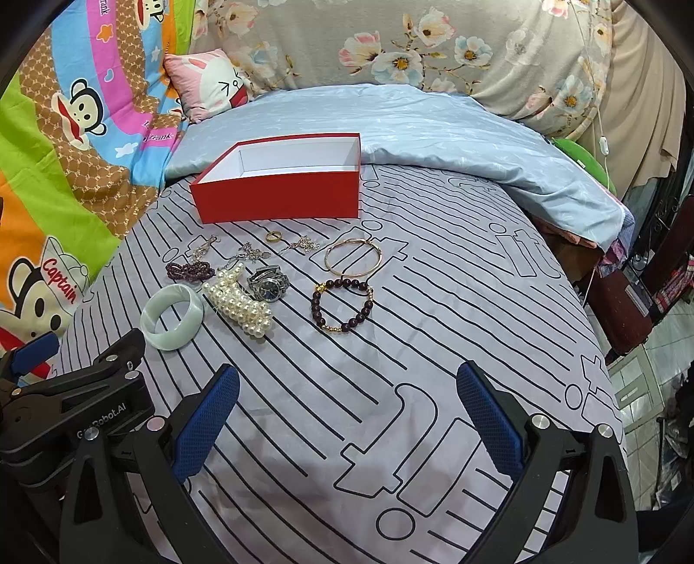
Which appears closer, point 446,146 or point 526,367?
point 526,367

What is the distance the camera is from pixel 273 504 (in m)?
0.133

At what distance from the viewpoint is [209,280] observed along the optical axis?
271 millimetres

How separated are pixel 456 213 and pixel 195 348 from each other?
0.359 metres

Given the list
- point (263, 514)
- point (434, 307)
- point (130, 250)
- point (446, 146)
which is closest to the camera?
point (263, 514)

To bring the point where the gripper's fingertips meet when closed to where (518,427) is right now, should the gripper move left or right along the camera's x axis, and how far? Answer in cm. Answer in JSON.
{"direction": "right", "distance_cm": 5.1}

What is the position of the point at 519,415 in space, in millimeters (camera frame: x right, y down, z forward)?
(56, 40, 68)

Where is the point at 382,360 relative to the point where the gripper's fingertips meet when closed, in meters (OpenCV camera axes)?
(0.026, 0.018, 0.080)

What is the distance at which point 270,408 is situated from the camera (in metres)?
0.182

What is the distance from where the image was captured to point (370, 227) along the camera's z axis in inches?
12.56

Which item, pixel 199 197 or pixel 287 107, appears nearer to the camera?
pixel 199 197

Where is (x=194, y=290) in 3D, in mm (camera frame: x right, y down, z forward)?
(-168, -2, 261)

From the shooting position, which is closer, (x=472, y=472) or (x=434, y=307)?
(x=472, y=472)

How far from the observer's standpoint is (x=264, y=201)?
1.042 ft

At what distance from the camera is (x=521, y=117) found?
0.835 metres

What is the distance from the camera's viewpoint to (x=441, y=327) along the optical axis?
0.746 feet

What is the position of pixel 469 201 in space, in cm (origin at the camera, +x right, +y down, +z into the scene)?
(18.8, -13.9, 37.0)

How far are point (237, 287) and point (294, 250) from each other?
0.080 metres

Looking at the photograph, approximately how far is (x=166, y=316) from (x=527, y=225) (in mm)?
500

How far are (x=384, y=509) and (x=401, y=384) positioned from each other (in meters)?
0.096

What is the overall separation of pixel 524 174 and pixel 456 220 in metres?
0.266

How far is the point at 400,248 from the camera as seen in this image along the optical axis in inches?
11.71

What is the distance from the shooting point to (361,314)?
234 millimetres

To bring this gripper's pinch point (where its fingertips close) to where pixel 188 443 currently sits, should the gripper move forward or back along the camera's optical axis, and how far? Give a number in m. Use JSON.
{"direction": "back", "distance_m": 0.066}

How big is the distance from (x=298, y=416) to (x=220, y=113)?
109.9 cm

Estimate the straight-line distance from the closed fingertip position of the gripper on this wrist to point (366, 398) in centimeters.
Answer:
7.4

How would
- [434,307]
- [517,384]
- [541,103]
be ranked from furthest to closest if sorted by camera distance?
[541,103], [434,307], [517,384]
